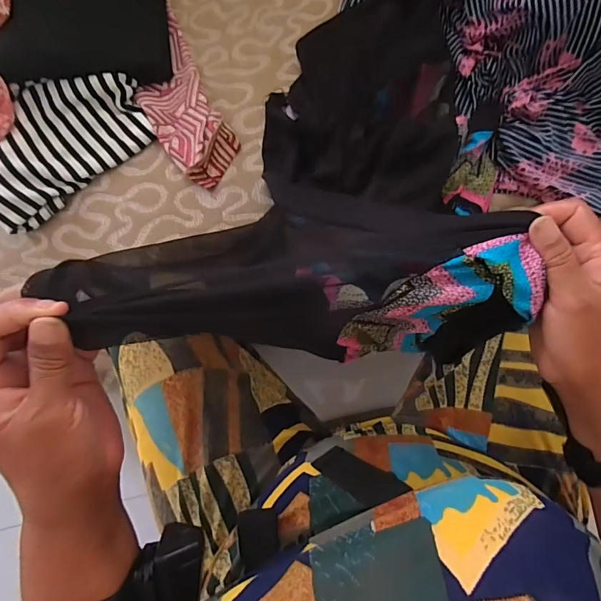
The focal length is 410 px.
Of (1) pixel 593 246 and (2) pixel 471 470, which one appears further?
(2) pixel 471 470

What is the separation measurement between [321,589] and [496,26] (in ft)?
1.87

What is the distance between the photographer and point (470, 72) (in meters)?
0.49

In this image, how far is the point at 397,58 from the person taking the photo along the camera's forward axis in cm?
47.5

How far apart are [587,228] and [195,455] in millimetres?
378

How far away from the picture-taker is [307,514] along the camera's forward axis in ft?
1.08

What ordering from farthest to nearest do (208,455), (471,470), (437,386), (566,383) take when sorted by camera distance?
(437,386) > (208,455) > (471,470) > (566,383)

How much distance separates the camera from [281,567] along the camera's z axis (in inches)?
10.27

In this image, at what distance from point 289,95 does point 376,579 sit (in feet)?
1.62

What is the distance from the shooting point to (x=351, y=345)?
31.2cm

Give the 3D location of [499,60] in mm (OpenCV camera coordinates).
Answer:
(235, -282, 481)

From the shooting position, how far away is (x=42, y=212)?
0.49 metres

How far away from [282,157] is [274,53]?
15.8 cm

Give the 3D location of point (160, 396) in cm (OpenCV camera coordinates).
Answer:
(-13.7, 9.6, 41.2)

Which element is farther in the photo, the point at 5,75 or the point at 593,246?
the point at 5,75

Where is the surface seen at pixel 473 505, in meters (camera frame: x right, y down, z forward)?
(0.110, 0.130, 0.250)

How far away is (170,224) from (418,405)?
0.35m

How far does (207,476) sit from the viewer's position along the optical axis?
1.312ft

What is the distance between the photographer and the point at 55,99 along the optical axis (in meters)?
0.50

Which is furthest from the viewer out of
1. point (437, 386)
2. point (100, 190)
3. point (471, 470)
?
point (100, 190)

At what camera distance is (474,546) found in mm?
226

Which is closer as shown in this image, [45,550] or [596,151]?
[45,550]

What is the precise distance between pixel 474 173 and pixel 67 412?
45.8 centimetres
